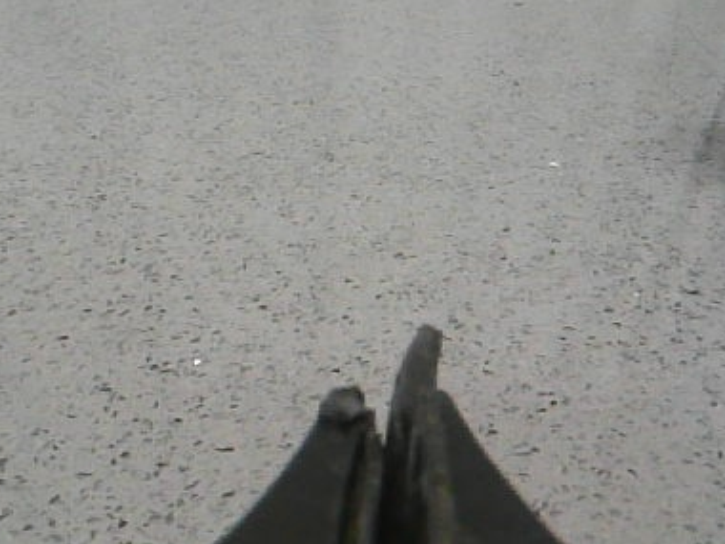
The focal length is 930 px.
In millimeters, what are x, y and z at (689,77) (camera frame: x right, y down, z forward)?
(163, -97, 458)

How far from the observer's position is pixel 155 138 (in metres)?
0.382

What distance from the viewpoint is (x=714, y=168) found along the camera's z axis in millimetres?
362

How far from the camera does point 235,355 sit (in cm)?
25.2

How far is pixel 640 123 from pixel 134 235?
0.224 m

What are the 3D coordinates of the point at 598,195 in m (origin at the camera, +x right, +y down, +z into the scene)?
(0.087, -0.028, 0.340)

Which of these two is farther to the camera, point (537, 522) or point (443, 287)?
point (443, 287)

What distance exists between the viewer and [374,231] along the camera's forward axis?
1.030 ft

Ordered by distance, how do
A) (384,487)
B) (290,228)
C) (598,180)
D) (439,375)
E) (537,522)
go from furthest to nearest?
(598,180) > (290,228) > (439,375) > (384,487) > (537,522)

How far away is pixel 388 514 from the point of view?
0.355ft

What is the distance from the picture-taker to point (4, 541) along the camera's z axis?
19.6 cm

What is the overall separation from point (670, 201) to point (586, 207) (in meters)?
0.032

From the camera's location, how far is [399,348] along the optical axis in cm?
25.5

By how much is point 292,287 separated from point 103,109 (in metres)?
0.174

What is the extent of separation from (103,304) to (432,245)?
0.342 ft

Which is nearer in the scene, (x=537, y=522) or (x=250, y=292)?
(x=537, y=522)

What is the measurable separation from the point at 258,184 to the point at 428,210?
2.55 inches

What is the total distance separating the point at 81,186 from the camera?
343mm

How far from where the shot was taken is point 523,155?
0.371 metres

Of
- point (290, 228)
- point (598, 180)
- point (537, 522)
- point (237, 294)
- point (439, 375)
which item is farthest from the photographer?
point (598, 180)

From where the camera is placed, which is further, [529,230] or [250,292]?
[529,230]

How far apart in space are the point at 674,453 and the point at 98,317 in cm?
15.8

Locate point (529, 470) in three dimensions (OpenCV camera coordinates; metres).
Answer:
(0.038, 0.045, 0.213)
